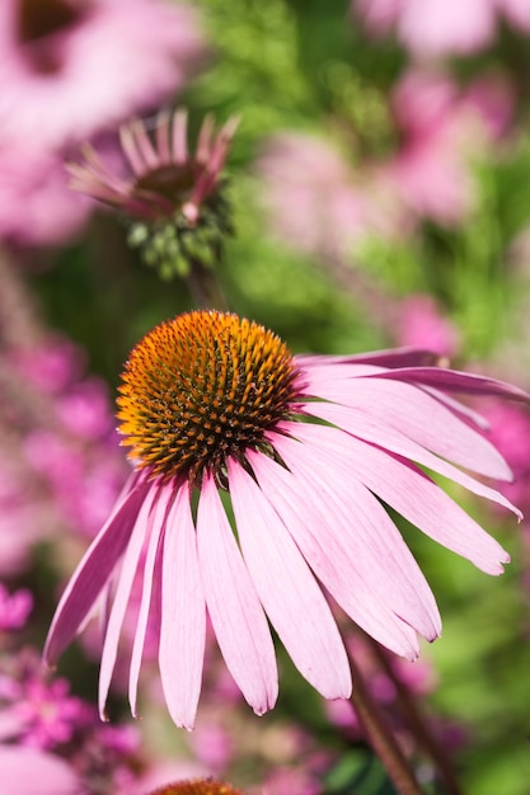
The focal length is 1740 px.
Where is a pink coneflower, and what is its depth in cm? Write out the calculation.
Pixel: (277, 506)
Edge pixels: (48, 639), (502, 384)
Apparent span = sqrt((502 - 48)^2 + (639 - 384)^2) = 521 px
True span ≈ 8.4 cm
Depth = focal length * true span / apparent span = 1740 * 8.4 / 521 = 28.1 cm
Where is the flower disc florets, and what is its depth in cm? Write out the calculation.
Pixel: (203, 394)
Edge pixels: (127, 445), (281, 340)
Apparent span = sqrt((281 - 127)^2 + (445 - 340)^2) = 186 px
True span ≈ 3.3 cm
Depth = focal length * true span / apparent span = 1740 * 3.3 / 186 = 30.9 cm
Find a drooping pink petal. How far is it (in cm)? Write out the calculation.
Pixel: (182, 615)
Edge pixels: (182, 488), (184, 727)
Apparent span = sqrt((184 - 182)^2 + (727 - 488)^2) = 239 px
True span ≈ 3.7 cm
Depth = focal length * true span / apparent span = 1740 * 3.7 / 239 = 26.9 cm
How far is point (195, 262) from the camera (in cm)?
33.6
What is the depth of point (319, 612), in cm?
25.9
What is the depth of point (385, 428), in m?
0.275
